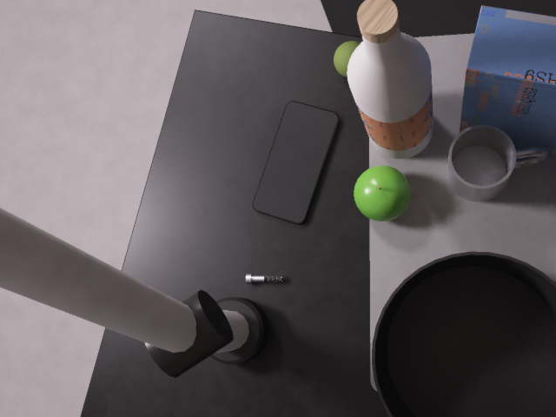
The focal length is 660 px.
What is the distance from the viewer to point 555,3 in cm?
119.2

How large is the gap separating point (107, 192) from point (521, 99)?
145.6cm

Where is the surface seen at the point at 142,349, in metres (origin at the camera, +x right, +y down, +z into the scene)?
(-0.163, 0.170, 0.807)

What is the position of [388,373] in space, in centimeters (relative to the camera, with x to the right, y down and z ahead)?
(12.1, 18.0, 71.9)

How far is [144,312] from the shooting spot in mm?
526

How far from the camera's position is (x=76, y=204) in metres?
1.876

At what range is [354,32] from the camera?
1.577 m

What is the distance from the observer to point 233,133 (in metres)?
0.824

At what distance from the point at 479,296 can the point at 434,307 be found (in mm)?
51

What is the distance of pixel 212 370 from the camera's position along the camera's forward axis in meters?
0.783

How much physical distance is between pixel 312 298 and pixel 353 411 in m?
0.133

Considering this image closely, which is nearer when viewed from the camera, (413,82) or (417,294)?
(413,82)

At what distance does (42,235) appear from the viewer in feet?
1.415

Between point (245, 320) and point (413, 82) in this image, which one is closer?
point (413, 82)

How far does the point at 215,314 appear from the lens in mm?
623

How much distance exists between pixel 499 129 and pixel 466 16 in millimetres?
752
